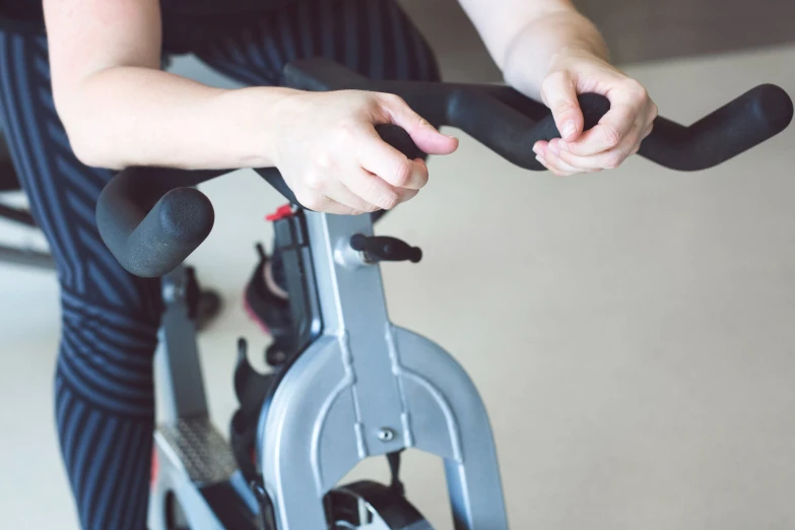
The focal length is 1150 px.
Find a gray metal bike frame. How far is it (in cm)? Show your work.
Position in the image: (326, 404)
Opposite edges: (164, 413), (478, 398)
Size in the image = √((478 − 164)² + (413 − 398)²) = 314 px
Physical size ≈ 26.0 cm
Distance = focal length × physical size / size in the image = 1150 × 26.0 / 314 = 95.2 cm
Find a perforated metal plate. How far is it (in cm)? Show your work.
Position in the image: (198, 450)
Opposite edges: (164, 424), (230, 475)
Size in the image = √((230 − 164)² + (475 − 424)²) = 83 px
Physical size ≈ 10.9 cm
Distance = focal length × physical size / size in the image = 1150 × 10.9 / 83 = 151.0 cm
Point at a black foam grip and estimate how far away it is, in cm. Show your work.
Position in the image: (154, 218)
Opposite edges: (105, 242), (225, 172)
Size in the image = √((225 − 105)² + (242 − 172)²) = 139 px
Physical size ≈ 9.3 cm
Distance = focal length × physical size / size in the image = 1150 × 9.3 / 139 = 76.9 cm
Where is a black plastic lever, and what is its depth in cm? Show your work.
Position in the image: (385, 249)
Opposite edges: (350, 243), (421, 255)
Size in the image = √((421 − 350)² + (255 − 243)²) = 72 px
Physical size ≈ 5.8 cm
Distance = focal length × physical size / size in the image = 1150 × 5.8 / 72 = 92.6 cm
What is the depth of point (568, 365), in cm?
178.6
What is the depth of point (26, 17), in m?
1.08
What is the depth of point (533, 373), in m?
1.79
